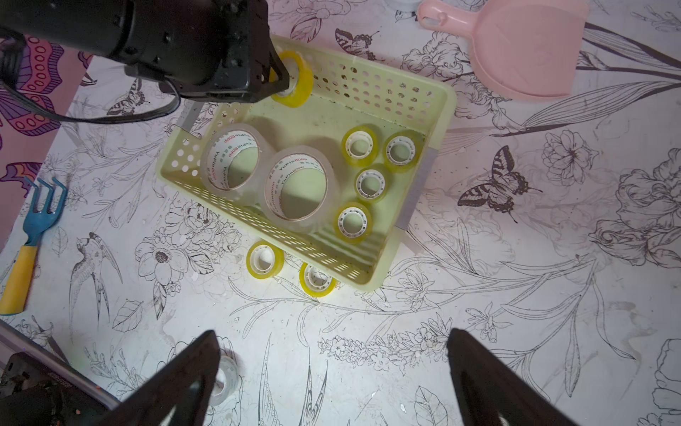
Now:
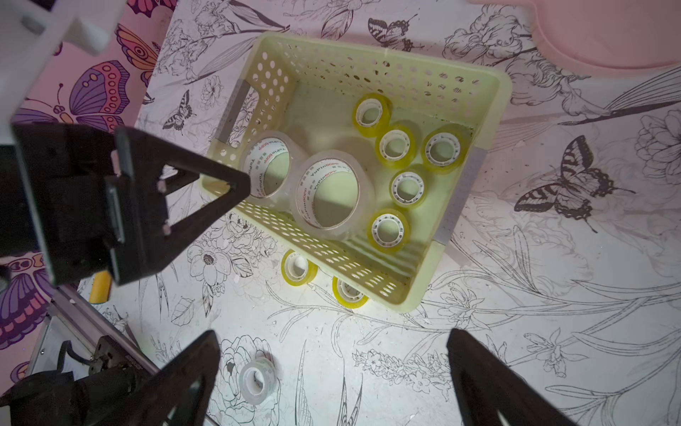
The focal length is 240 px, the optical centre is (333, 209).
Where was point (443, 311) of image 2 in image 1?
[401, 294]
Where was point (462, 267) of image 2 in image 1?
[416, 255]
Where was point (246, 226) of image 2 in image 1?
[207, 221]
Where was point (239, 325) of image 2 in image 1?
[197, 324]
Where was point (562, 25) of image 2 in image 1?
[492, 56]
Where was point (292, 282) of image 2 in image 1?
[257, 275]
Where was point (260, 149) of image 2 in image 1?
[225, 141]
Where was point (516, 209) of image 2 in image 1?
[459, 204]
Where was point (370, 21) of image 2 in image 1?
[337, 31]
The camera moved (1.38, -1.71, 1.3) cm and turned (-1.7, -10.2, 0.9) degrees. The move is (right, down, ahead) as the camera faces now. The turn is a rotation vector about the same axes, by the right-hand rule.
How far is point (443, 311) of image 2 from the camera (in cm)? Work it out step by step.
In image 1: (401, 294)
Lens distortion: small, but non-square pixels can throw off triangulation
Depth by eye ≈ 26.0 cm
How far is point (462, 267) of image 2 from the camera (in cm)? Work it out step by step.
In image 1: (416, 255)
Lens distortion: small
Corrected for the turn = (416, 255) rotated by (1.7, 10.2, -0.9) degrees = (468, 249)
Disparity in y = 249 − 267 = -18 px
Pixels from centre = 249 − 209 = 40 px
Depth = (focal length × move down − pixels from centre × move ahead) / disparity = (240 × (-1.71) − 40 × 1.3) / (-18) = (-410.4 − 52) / (-18) = -462.4 / (-18) = 25.7 cm
